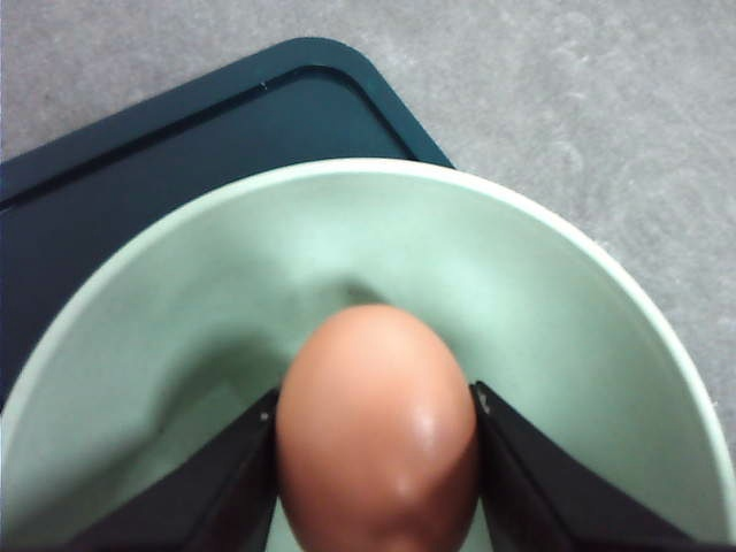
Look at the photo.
Is the camera more than 0.25 meters away from the point at (113, 485)? Answer in JSON.
Answer:
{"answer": false}
Tell me the distance from the viewpoint to the point at (352, 270). I need it in m. Roughly is fine. Answer in JSON.
Answer:
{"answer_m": 0.14}
Give me the depth of the point at (492, 268). I need it in m. Roughly is fine. Answer in JSON.
Answer:
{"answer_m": 0.13}
How far are the point at (234, 432) and the point at (653, 403) from each other in m? Roughly is fine. Answer in JSON.
Answer:
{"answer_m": 0.09}
